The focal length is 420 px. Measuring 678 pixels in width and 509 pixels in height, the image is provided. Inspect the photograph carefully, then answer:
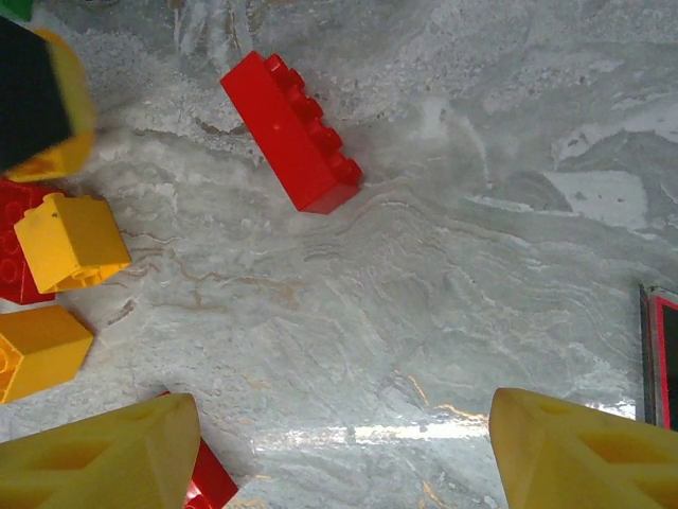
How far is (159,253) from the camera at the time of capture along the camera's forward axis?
21.8cm

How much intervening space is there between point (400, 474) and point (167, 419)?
0.134 m

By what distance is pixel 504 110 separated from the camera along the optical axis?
0.524 feet

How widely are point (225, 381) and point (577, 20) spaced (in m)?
0.217

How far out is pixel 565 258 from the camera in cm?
15.5

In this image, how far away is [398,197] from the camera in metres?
0.175

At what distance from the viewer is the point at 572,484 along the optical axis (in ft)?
0.204

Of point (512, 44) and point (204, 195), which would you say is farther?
point (204, 195)

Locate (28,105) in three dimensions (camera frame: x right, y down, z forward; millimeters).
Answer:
(-116, -55, 152)

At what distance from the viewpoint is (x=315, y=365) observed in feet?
0.629

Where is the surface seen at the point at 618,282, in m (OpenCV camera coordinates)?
(0.102, 0.010, 0.150)

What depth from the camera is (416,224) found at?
17.3cm

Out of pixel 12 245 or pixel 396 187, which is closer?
pixel 396 187

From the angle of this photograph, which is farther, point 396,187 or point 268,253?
point 268,253

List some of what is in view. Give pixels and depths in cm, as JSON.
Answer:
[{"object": "long red brick", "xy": [291, 133], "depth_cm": 15.5}]

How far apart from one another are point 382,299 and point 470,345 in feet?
0.133

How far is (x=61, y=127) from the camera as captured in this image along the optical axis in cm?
16.4

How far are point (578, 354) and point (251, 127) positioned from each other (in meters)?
0.152
